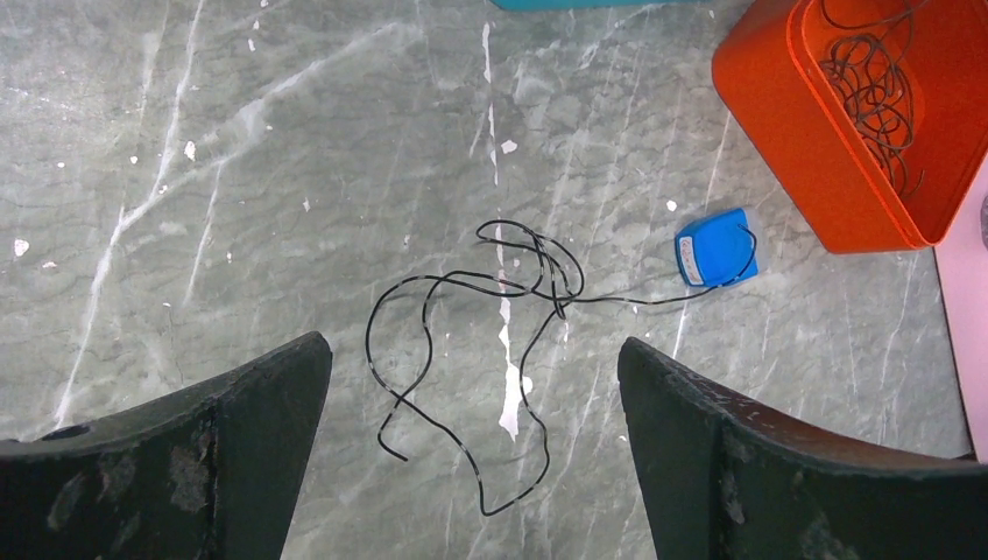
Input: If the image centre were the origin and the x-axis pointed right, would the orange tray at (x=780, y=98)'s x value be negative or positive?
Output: Positive.
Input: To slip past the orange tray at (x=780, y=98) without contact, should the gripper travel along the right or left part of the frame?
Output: Left.
